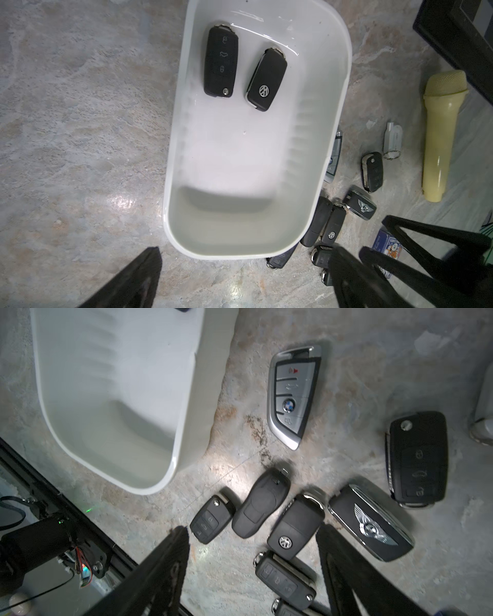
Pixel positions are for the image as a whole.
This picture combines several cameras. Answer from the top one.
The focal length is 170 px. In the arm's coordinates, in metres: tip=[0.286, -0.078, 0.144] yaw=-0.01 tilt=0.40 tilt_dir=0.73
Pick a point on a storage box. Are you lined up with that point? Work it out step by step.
Storage box: at (344, 88)
Going straight down, the gripper lands at: (211, 176)
Error right in the image ≈ 0.132 m
Error up in the image ≈ 0.097 m
Image right, in the arm's axes = (cos(yaw), sin(yaw)) = (cos(-0.01), sin(-0.01)) = (1.000, -0.010)
Image up, in the arm's axes = (-sin(yaw), cos(yaw)) = (0.010, 1.000)
Move = error right × image right + error up × image up = 0.132 × (1.000, -0.010) + 0.097 × (0.010, 1.000) = (0.133, 0.096) m
Target = tip + move = (0.286, -0.078) + (0.133, 0.096) = (0.419, 0.018) m
Distance to move = √(0.133² + 0.096²) = 0.164 m
Lined up (within 0.02 m)? 0.164 ≥ 0.02, so no
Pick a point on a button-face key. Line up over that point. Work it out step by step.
Button-face key: at (220, 61)
Going straight down, the gripper lands at: (211, 176)
Error right in the image ≈ 0.012 m
Error up in the image ≈ 0.124 m
Image right, in the arm's axes = (cos(yaw), sin(yaw)) = (cos(-0.01), sin(-0.01)) = (1.000, -0.010)
Image up, in the arm's axes = (-sin(yaw), cos(yaw)) = (0.010, 1.000)
Move = error right × image right + error up × image up = 0.012 × (1.000, -0.010) + 0.124 × (0.010, 1.000) = (0.013, 0.124) m
Target = tip + move = (0.286, -0.078) + (0.013, 0.124) = (0.299, 0.046) m
Distance to move = √(0.013² + 0.124²) = 0.125 m
Lined up already (within 0.02 m)? 0.125 ≥ 0.02, so no
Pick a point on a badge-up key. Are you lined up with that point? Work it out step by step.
Badge-up key: at (267, 79)
Going straight down, the gripper lands at: (211, 176)
Error right in the image ≈ 0.067 m
Error up in the image ≈ 0.111 m
Image right, in the arm's axes = (cos(yaw), sin(yaw)) = (cos(-0.01), sin(-0.01)) = (1.000, -0.010)
Image up, in the arm's axes = (-sin(yaw), cos(yaw)) = (0.010, 1.000)
Move = error right × image right + error up × image up = 0.067 × (1.000, -0.010) + 0.111 × (0.010, 1.000) = (0.068, 0.110) m
Target = tip + move = (0.286, -0.078) + (0.068, 0.110) = (0.354, 0.032) m
Distance to move = √(0.068² + 0.110²) = 0.129 m
Lined up (within 0.02 m)? 0.129 ≥ 0.02, so no
